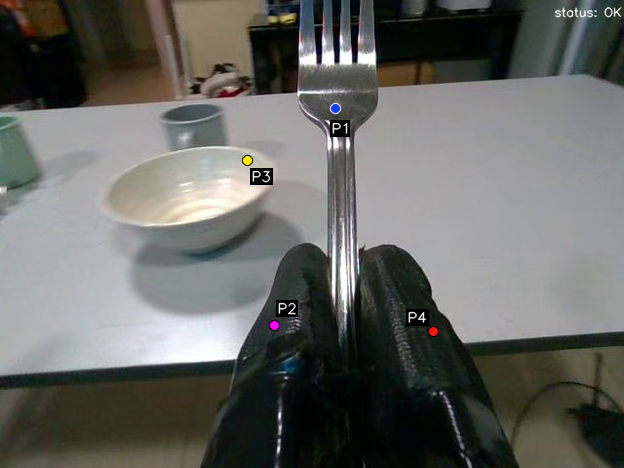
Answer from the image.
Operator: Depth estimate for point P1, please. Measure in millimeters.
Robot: It's roughly 117mm from the lens.
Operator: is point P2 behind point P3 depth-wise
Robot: Nope
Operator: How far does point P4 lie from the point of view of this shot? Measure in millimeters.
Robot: Roughly 63mm.
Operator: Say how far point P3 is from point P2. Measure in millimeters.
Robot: Looks like 337mm.
